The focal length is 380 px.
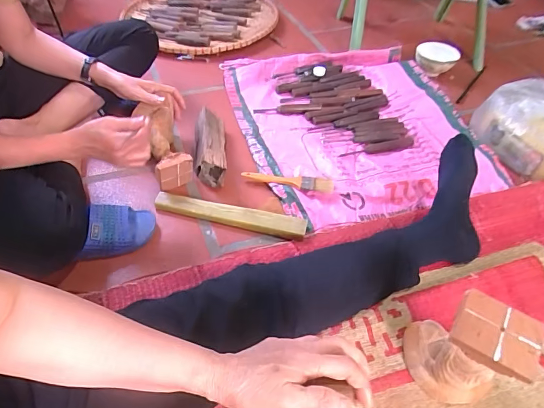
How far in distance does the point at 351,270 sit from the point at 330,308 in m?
0.07

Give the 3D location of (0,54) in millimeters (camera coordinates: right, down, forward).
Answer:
(-542, -300, 718)

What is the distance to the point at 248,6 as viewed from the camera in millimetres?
1259

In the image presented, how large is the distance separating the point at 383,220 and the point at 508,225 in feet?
0.73

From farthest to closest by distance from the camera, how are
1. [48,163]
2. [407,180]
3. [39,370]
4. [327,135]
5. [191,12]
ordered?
[191,12], [327,135], [407,180], [48,163], [39,370]

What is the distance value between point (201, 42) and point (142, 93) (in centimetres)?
44.1

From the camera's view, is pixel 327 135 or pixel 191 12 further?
pixel 191 12

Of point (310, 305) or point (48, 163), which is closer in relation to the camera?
point (310, 305)

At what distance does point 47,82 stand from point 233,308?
665mm

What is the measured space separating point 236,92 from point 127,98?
31.3cm

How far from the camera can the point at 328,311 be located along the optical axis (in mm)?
511

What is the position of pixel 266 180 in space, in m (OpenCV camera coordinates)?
(-0.013, -0.046, 0.761)

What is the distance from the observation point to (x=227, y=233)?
0.68 meters

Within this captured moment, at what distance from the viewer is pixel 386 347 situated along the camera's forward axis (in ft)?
1.86

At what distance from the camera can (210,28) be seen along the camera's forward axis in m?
1.15

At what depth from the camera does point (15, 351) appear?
288mm

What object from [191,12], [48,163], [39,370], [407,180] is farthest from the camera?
[191,12]

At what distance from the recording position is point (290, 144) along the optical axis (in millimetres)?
854

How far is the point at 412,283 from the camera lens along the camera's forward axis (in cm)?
62.6

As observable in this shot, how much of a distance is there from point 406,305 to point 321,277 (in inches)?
6.23

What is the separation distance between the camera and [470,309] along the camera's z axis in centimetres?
43.2

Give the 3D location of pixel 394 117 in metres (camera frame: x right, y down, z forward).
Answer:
(0.281, -0.202, 0.935)

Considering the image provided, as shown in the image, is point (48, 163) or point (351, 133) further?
point (351, 133)
